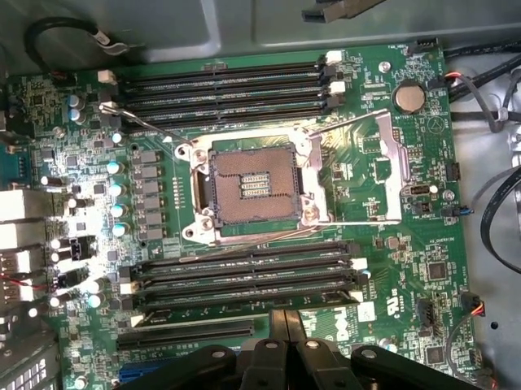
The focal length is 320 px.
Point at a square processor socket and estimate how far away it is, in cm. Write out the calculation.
Pixel: (254, 180)
Opposite edges: (212, 189), (297, 181)
Size in the image = sqrt((297 - 212)**2 + (189 - 181)**2) = 85 px
True size ~ 5.8 cm
Depth = focal length * true size / size in the image = 320 * 5.8 / 85 = 21.8 cm
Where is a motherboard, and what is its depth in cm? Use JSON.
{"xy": [281, 206], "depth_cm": 21.9}
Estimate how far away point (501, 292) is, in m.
0.236
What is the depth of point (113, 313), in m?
0.217
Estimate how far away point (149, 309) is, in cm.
21.3
